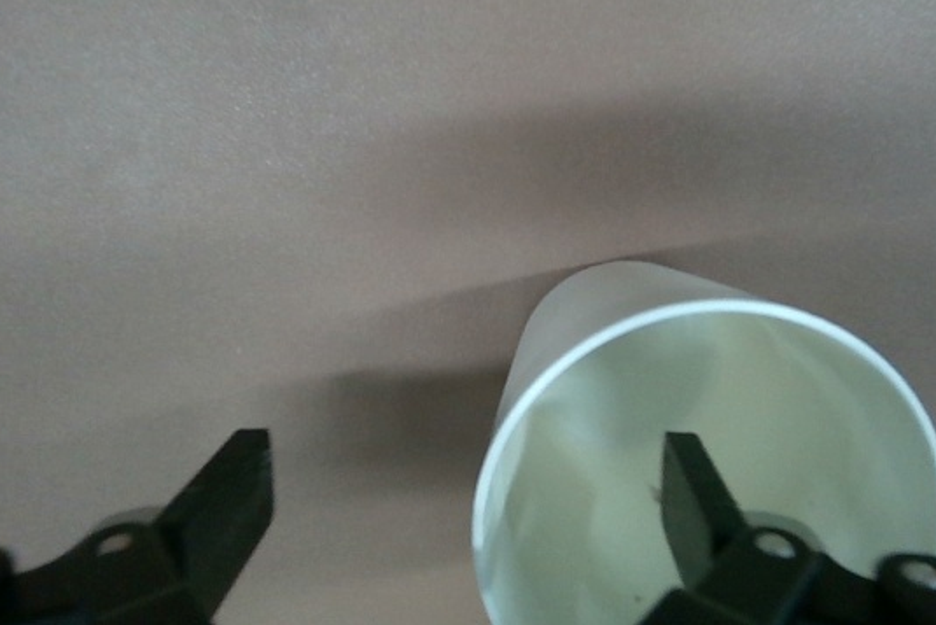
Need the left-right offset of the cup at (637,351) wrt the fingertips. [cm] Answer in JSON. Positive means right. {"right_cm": 5}
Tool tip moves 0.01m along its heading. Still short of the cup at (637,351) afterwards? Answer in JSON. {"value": true}
